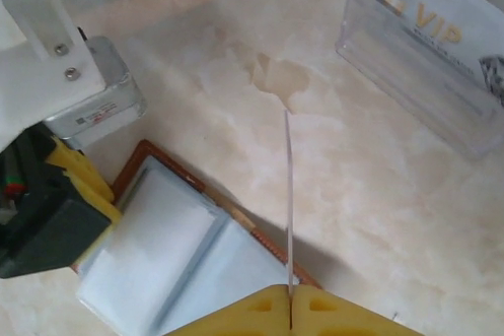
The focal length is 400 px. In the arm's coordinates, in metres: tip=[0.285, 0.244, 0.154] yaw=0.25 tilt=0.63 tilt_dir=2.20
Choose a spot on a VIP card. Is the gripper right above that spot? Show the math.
VIP card: at (453, 34)
Going straight down, the gripper lands at: (355, 248)
Error right in the picture ≈ 0.054 m
Error up in the picture ≈ 0.107 m
Picture right, in the arm's axes = (cos(yaw), sin(yaw)) = (cos(0.25), sin(0.25)) = (0.969, 0.247)
Picture up, in the arm's axes = (-sin(yaw), cos(yaw)) = (-0.247, 0.969)
Move = error right × picture right + error up × picture up = 0.054 × (0.969, 0.247) + 0.107 × (-0.247, 0.969) = (0.026, 0.117) m
Goal = tip + move = (0.285, 0.244) + (0.026, 0.117) = (0.311, 0.361) m
Length of the move = √(0.026² + 0.117²) = 0.120 m
Lined up (within 0.02 m)? 0.120 ≥ 0.02, so no
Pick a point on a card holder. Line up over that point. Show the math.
Card holder: at (173, 254)
Going straight down, the gripper lands at: (355, 248)
Error right in the picture ≈ -0.111 m
Error up in the picture ≈ -0.005 m
Picture right, in the arm's axes = (cos(yaw), sin(yaw)) = (cos(0.25), sin(0.25)) = (0.969, 0.247)
Picture up, in the arm's axes = (-sin(yaw), cos(yaw)) = (-0.247, 0.969)
Move = error right × picture right + error up × picture up = -0.111 × (0.969, 0.247) + (-0.005) × (-0.247, 0.969) = (-0.106, -0.032) m
Goal = tip + move = (0.285, 0.244) + (-0.106, -0.032) = (0.179, 0.212) m
Length of the move = √((-0.106)² + (-0.032)²) = 0.111 m
Lined up to begin with (within 0.02 m)? 0.111 ≥ 0.02, so no
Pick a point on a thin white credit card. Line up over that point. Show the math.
Thin white credit card: at (288, 202)
Going straight down, the gripper lands at: (355, 248)
Error right in the picture ≈ -0.040 m
Error up in the picture ≈ 0.027 m
Picture right, in the arm's axes = (cos(yaw), sin(yaw)) = (cos(0.25), sin(0.25)) = (0.969, 0.247)
Picture up, in the arm's axes = (-sin(yaw), cos(yaw)) = (-0.247, 0.969)
Move = error right × picture right + error up × picture up = -0.040 × (0.969, 0.247) + 0.027 × (-0.247, 0.969) = (-0.045, 0.016) m
Goal = tip + move = (0.285, 0.244) + (-0.045, 0.016) = (0.240, 0.260) m
Length of the move = √((-0.045)² + 0.016²) = 0.048 m
Lined up to begin with (within 0.02 m)? 0.048 ≥ 0.02, so no
